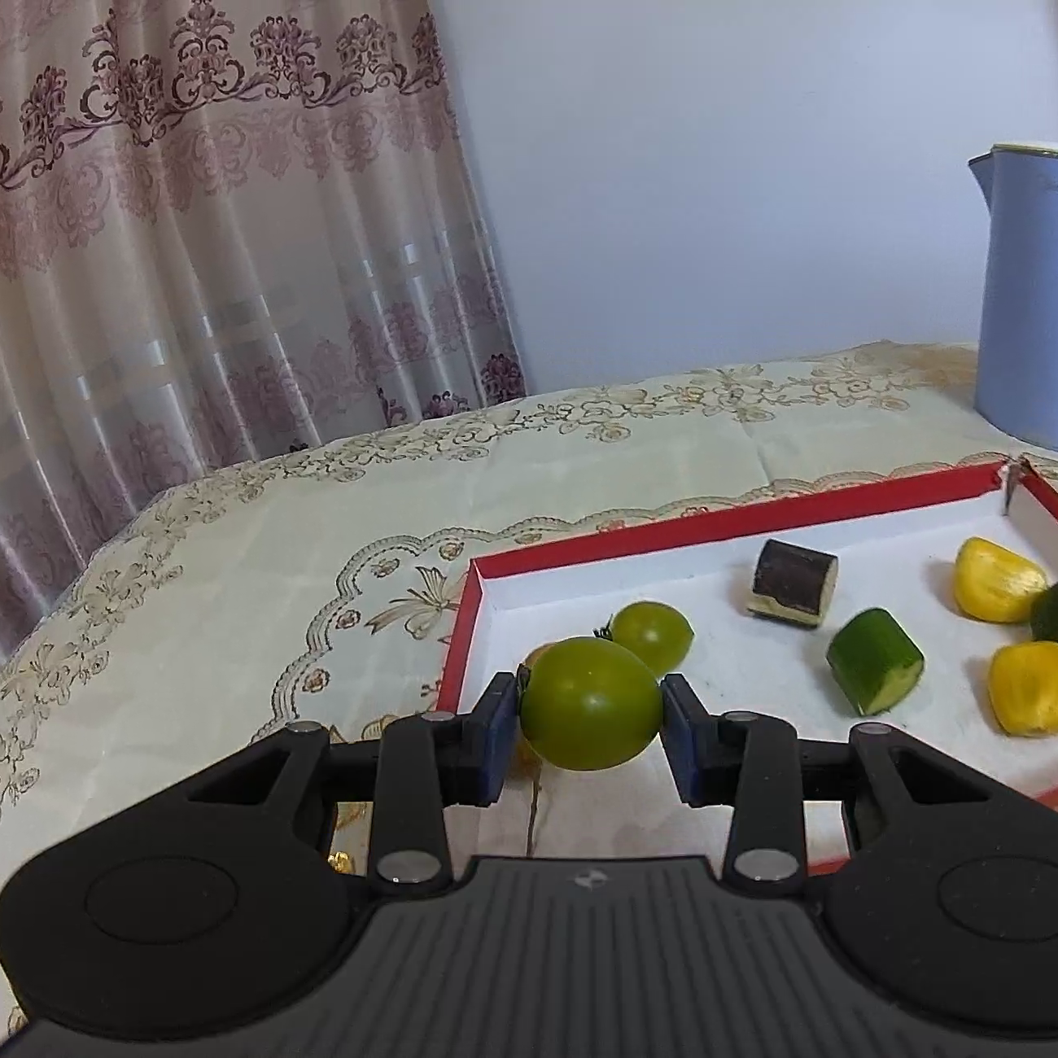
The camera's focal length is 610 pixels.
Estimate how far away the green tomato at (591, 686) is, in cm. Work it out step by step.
Actual span ≈ 3.1 cm
Endpoints: (591, 636), (591, 770)
Apparent span = 770 - 636 = 134 px
Depth = focal length × actual span / apparent span = 610 × 3.1 / 134 = 14.1 cm
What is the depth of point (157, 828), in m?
0.06
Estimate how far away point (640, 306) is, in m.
1.17
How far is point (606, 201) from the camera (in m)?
1.07
